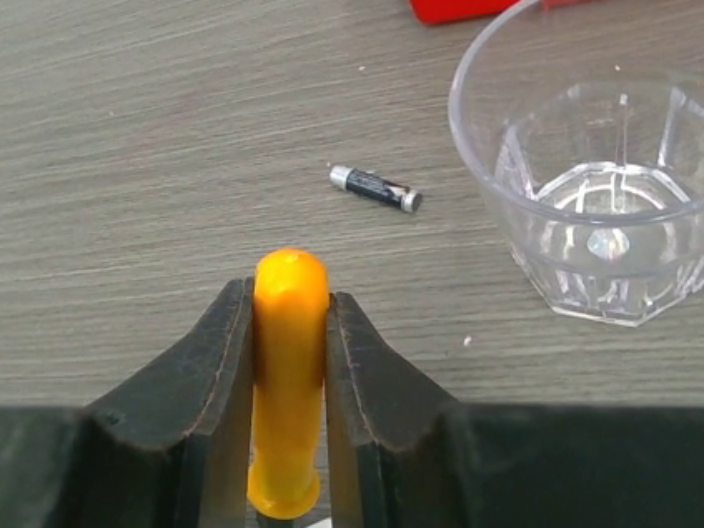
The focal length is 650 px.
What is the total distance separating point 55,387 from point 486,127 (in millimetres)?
223

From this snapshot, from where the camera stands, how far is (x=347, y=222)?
28.4 cm

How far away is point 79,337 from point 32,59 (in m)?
0.230

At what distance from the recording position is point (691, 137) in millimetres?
217

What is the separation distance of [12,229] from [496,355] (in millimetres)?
272

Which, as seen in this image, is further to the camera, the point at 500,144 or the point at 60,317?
the point at 60,317

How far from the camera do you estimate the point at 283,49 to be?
1.136 ft

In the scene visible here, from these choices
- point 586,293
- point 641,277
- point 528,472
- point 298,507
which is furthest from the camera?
point 586,293

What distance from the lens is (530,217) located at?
0.167 meters

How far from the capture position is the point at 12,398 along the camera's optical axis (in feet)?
0.977

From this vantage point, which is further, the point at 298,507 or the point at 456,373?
the point at 456,373

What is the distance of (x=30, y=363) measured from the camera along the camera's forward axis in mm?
304

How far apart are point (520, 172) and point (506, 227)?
1.90 inches

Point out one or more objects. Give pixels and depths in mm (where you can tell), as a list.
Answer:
- clear plastic cup (624, 144)
- screwdriver (288, 377): 133 mm

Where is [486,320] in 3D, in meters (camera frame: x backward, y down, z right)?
(-0.246, 0.021, 0.049)

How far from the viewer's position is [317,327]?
12.8 cm

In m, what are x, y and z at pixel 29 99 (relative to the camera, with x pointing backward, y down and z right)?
(-0.402, -0.107, -0.210)

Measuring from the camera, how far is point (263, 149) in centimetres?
31.8
